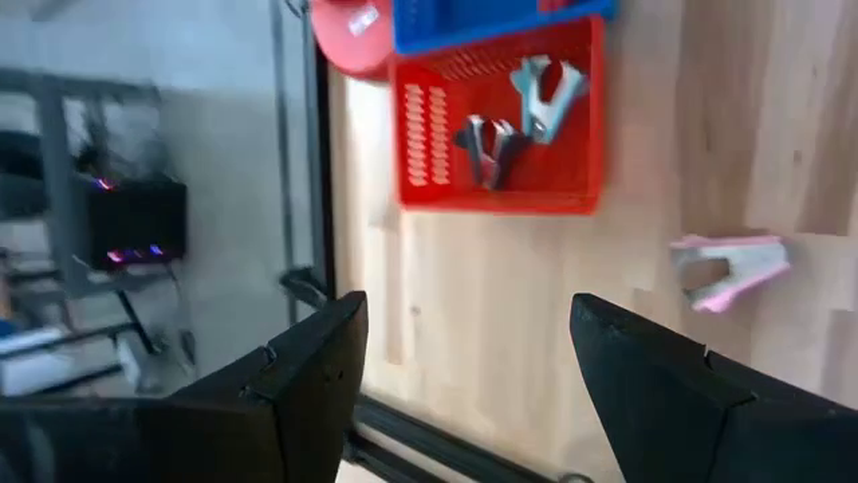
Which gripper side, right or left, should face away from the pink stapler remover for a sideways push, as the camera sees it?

Left.

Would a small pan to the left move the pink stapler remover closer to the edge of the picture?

Yes.

